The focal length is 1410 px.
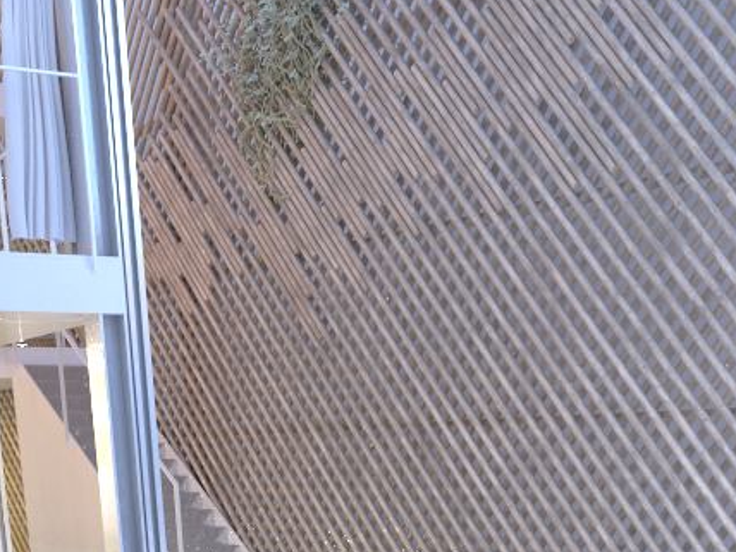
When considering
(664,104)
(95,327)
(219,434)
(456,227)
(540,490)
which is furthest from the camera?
(219,434)

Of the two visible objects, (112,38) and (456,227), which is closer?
(112,38)

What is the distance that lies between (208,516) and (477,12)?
2.92 meters

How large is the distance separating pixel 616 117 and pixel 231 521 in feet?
11.4

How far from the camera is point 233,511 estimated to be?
7690 mm

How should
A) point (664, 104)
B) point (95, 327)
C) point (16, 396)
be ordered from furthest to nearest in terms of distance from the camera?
point (16, 396) → point (664, 104) → point (95, 327)

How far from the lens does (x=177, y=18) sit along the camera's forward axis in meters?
8.22

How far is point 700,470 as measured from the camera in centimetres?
514

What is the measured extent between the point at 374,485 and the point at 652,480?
1.74 metres

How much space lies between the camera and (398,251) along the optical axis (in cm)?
656

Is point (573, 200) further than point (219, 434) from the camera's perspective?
No

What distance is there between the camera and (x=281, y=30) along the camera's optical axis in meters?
7.21

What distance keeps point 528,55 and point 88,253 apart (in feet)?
6.36

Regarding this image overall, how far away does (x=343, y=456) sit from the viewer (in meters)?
6.86

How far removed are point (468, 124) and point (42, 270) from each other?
2.11 meters

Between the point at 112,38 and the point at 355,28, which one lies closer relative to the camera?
the point at 112,38

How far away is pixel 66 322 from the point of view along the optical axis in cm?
510

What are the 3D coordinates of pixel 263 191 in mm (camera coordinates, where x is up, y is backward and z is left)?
(345, -7453, 486)

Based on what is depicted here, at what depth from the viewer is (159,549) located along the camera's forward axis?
15.7 ft

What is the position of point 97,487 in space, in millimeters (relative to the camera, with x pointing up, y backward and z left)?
(-1051, -7713, 1430)

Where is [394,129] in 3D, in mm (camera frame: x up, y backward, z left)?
(542, -6594, -116)

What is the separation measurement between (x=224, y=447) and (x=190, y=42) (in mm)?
1925

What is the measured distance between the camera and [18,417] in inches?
335
